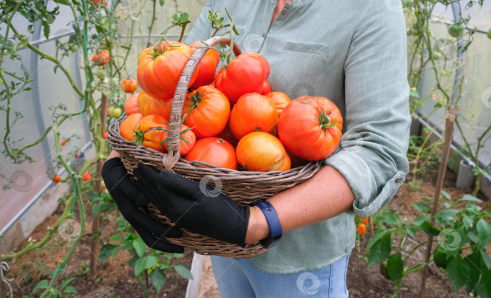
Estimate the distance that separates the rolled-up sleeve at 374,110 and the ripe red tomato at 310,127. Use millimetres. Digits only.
115

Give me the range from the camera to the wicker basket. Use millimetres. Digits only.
699

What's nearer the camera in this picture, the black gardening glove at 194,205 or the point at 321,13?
black gardening glove at 194,205

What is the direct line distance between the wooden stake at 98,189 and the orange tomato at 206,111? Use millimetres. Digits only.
990

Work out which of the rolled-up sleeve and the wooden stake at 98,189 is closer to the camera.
rolled-up sleeve

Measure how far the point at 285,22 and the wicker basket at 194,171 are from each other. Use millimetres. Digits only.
390

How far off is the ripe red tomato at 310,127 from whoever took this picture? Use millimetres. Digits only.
720

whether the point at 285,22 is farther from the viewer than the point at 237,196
Yes

